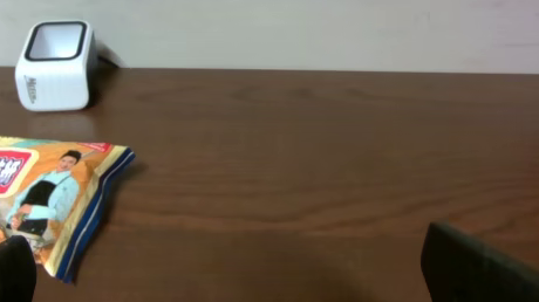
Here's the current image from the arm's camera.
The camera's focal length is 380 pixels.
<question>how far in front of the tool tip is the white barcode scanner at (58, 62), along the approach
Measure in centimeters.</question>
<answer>38.7</answer>
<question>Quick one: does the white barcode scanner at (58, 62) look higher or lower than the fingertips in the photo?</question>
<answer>higher</answer>
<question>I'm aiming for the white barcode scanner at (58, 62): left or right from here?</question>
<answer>left</answer>
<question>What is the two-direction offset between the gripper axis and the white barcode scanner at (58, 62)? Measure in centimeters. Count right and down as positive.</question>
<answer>-20.4, 5.1</answer>
